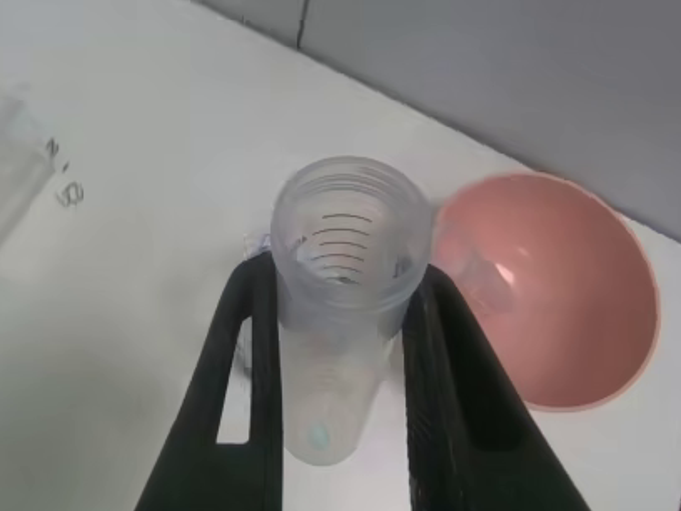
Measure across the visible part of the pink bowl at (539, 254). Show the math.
Real span ≈ 14.4 cm
Opposite edges: (489, 179), (624, 388)
Span in the image = sqrt((624 - 489)^2 + (388 - 179)^2) = 249 px
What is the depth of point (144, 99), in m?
0.40
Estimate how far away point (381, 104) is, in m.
0.43
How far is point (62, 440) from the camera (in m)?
0.33
